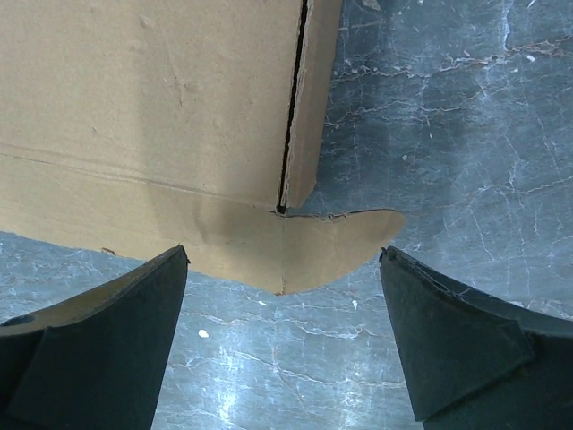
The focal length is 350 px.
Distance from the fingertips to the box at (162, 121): 0.07 m.
